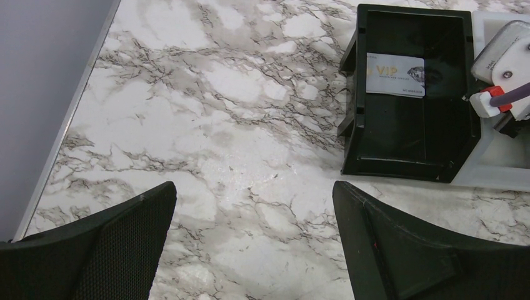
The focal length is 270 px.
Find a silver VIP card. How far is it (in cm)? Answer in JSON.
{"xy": [394, 74], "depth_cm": 34.9}
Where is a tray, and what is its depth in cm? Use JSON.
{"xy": [350, 124], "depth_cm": 27.8}
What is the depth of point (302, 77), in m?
0.357
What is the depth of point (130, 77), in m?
0.361
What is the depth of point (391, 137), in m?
0.336
